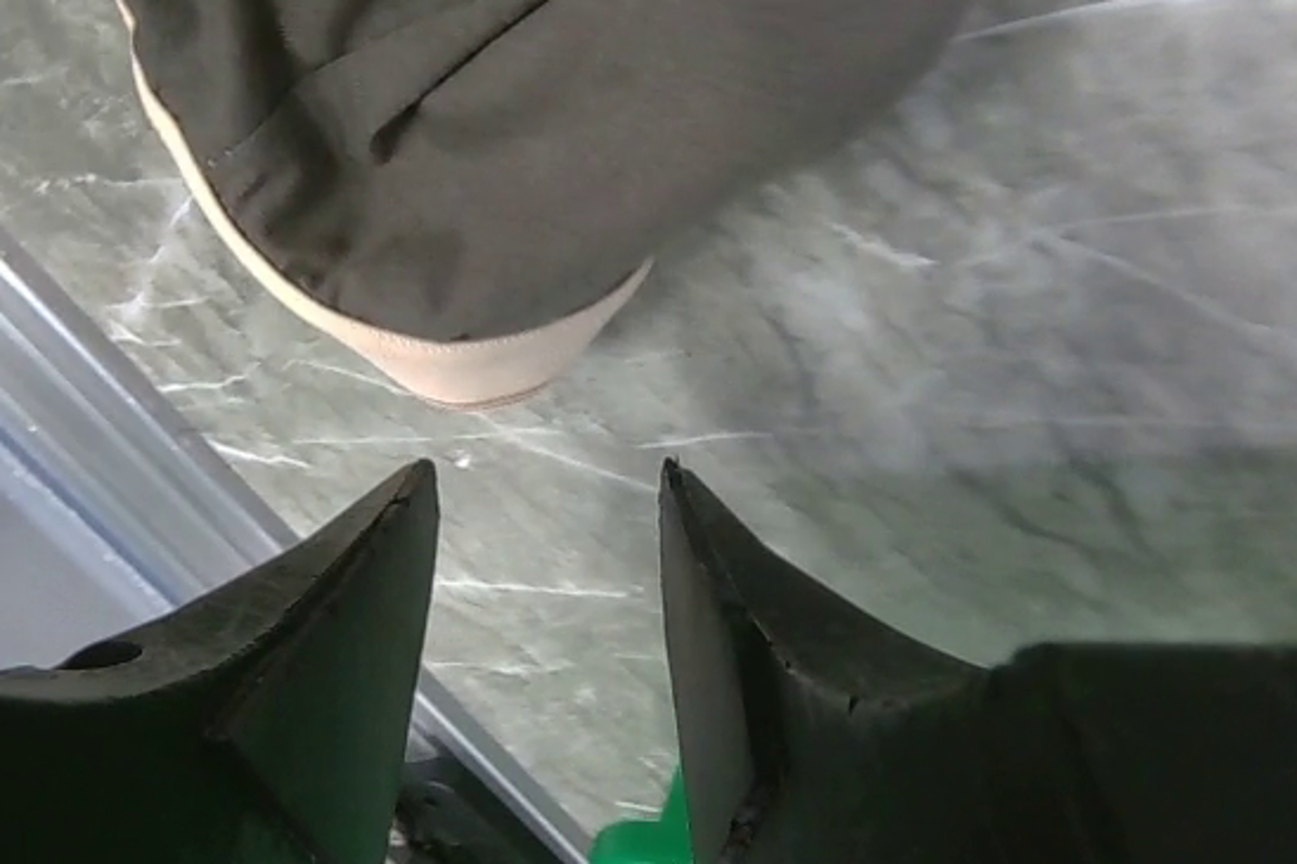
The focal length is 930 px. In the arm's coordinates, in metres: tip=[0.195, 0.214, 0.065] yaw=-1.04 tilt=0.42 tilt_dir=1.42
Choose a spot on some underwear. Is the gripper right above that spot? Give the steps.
Underwear: at (467, 46)
Going straight down, the gripper lands at: (639, 317)
Error right in the picture: about -0.018 m
Error up in the picture: about 0.063 m
Picture right, in the arm's axes = (cos(yaw), sin(yaw)) = (cos(-1.04), sin(-1.04)) = (0.506, -0.862)
Picture up, in the arm's axes = (-sin(yaw), cos(yaw)) = (0.862, 0.506)
Move = error right * picture right + error up * picture up = -0.018 * (0.506, -0.862) + 0.063 * (0.862, 0.506) = (0.045, 0.047) m
Goal = tip + move = (0.195, 0.214) + (0.045, 0.047) = (0.240, 0.261) m
Length of the move = sqrt(0.045^2 + 0.047^2) = 0.065 m
Lined up (within 0.02 m)? 0.065 >= 0.02, so no
